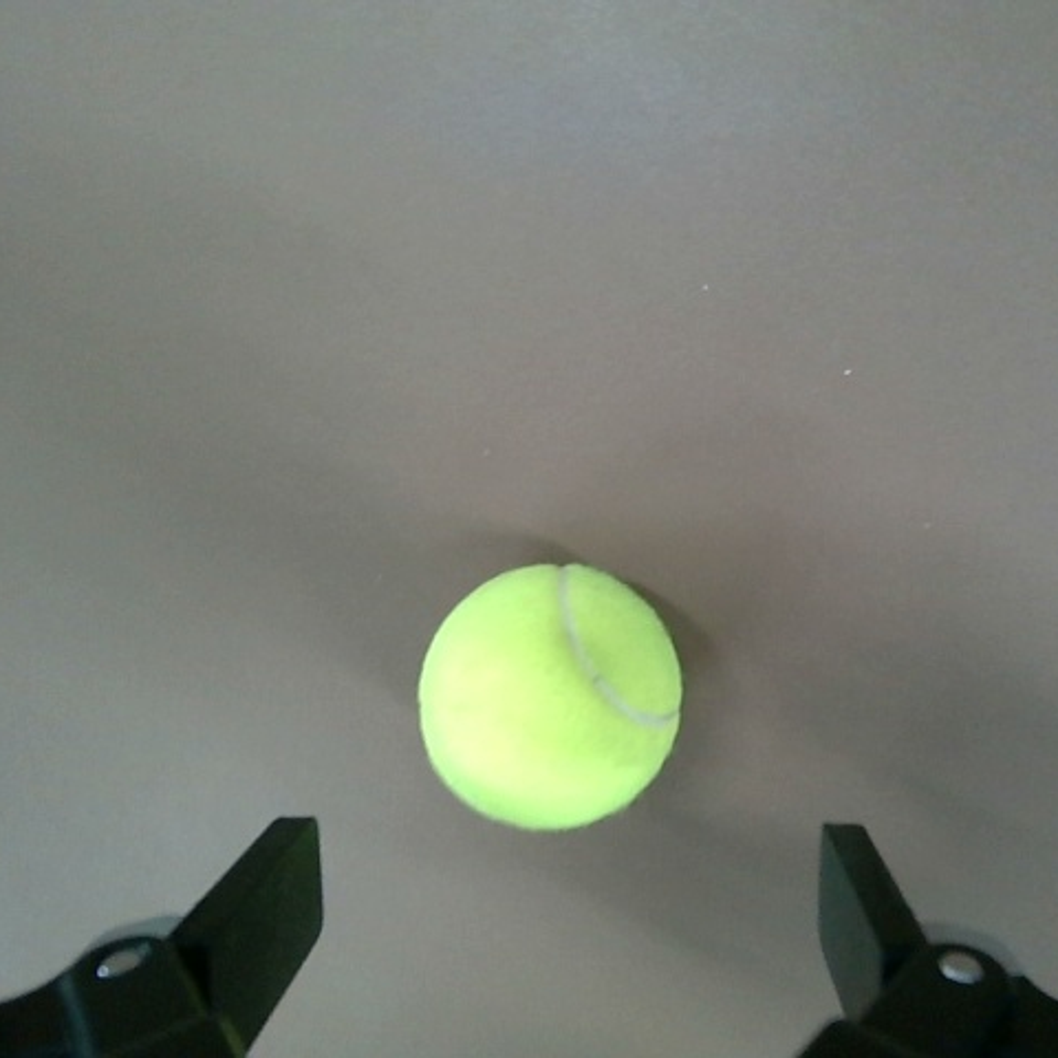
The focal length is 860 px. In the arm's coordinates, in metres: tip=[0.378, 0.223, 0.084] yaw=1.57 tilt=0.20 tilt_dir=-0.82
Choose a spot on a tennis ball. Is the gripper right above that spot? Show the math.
Tennis ball: at (552, 677)
Where the gripper would land: (599, 777)
Offset right in the picture ≈ -0.010 m
Offset up in the picture ≈ 0.022 m
Picture right, in the arm's axes = (cos(yaw), sin(yaw)) = (cos(1.57), sin(1.57)) = (0.001, 1.000)
Picture up, in the arm's axes = (-sin(yaw), cos(yaw)) = (-1.000, 0.001)
Move = offset right * picture right + offset up * picture up = -0.010 * (0.001, 1.000) + 0.022 * (-1.000, 0.001) = (-0.022, -0.010) m
New position = tip + move = (0.378, 0.223) + (-0.022, -0.010) = (0.356, 0.213) m
Length of the move = sqrt((-0.022)^2 + (-0.010)^2) = 0.024 m
Lined up (within 0.02 m)? 0.024 >= 0.02, so no
